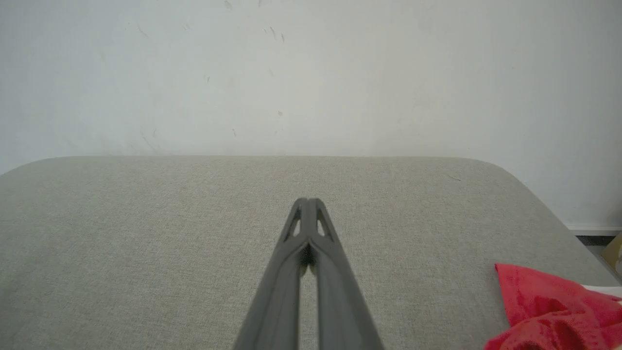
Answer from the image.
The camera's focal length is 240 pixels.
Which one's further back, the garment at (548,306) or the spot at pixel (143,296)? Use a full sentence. Looking at the garment at (548,306) and the spot at pixel (143,296), the one further back is the spot at pixel (143,296).
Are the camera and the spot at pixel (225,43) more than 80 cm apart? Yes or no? No.
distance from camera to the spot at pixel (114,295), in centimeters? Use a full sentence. From where the picture was taken, the spot at pixel (114,295) is about 22.3 cm away.
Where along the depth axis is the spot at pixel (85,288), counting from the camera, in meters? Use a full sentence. Measured from the camera, the spot at pixel (85,288) is 0.229 m away.
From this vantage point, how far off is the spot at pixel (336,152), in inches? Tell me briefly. The spot at pixel (336,152) sits 23.3 in from the camera.
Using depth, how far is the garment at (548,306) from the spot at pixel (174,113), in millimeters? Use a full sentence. A straight line from the garment at (548,306) to the spot at pixel (174,113) would be 713 mm long.
